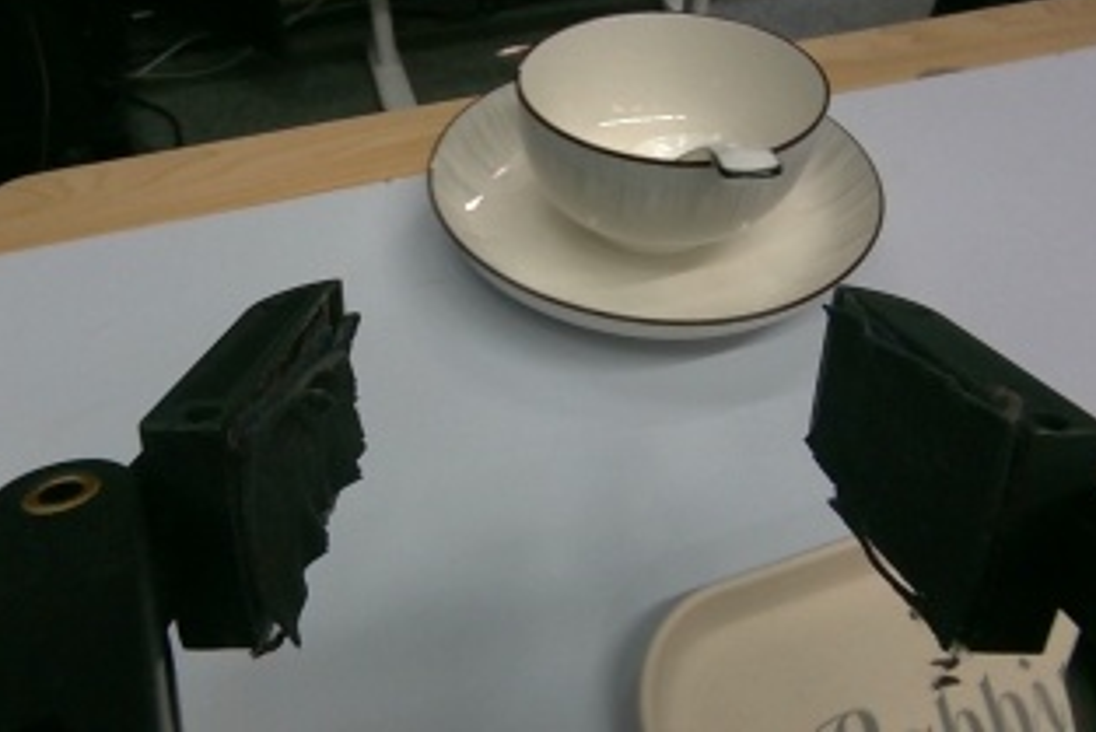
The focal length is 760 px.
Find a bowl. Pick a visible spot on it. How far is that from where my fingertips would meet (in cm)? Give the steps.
Where the fingertips would meet: pixel (579, 362), depth ≈ 11.4 cm
Bowl: pixel (670, 99), depth ≈ 32.6 cm
Forward = object depth - fingertip depth = 32.6 - 11.4 = 21.2 cm
Right of the fingertips ≈ 5.7 cm
Down from the fingertips ≈ -9.9 cm
Straight-line distance = √(forward² + right² + down²) = √(21.2² + 5.7² + (-9.9)²) = 24.1 cm
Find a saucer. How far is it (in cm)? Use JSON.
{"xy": [709, 292], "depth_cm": 29.0}
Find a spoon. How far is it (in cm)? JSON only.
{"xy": [740, 162], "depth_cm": 21.3}
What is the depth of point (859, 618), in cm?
20.6
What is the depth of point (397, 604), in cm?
21.5
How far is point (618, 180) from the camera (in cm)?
25.1
